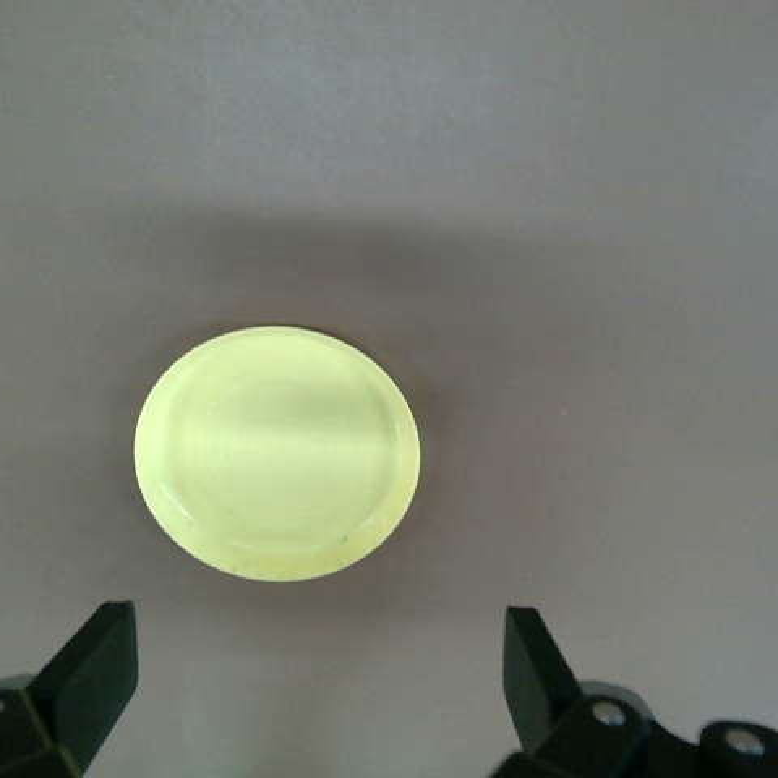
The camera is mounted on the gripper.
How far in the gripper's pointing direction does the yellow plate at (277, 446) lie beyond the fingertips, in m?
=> approximately 0.263 metres
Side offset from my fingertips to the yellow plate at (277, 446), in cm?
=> 4.7 centimetres to the left
